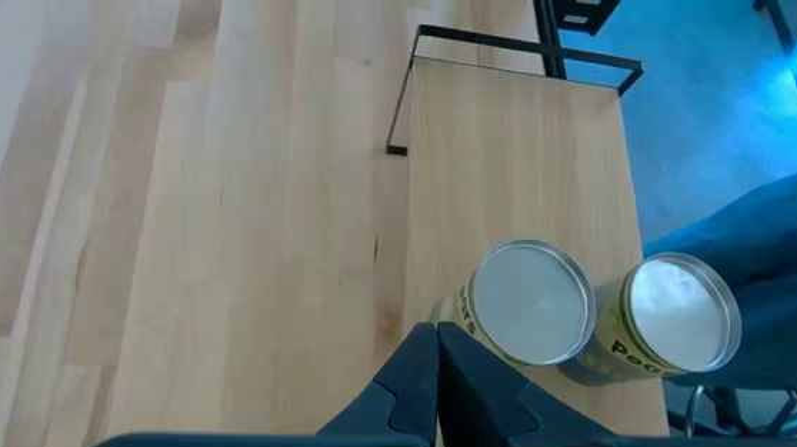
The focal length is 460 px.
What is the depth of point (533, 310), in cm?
24.4
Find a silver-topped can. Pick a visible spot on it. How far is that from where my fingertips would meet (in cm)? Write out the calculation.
Where the fingertips would meet: at (431, 342), depth ~ 11.0 cm
Silver-topped can: at (667, 329), depth ~ 25.2 cm
Ahead = object depth - fingertip depth = 25.2 - 11.0 = 14.2 cm
Right of the fingertips ~ 14.3 cm
Down from the fingertips ~ 1.8 cm
Straight-line distance = sqrt(ahead**2 + right**2 + down**2) = sqrt(14.2**2 + 14.3**2 + 1.8**2) = 20.2 cm
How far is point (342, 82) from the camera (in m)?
0.56
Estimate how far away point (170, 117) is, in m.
0.51
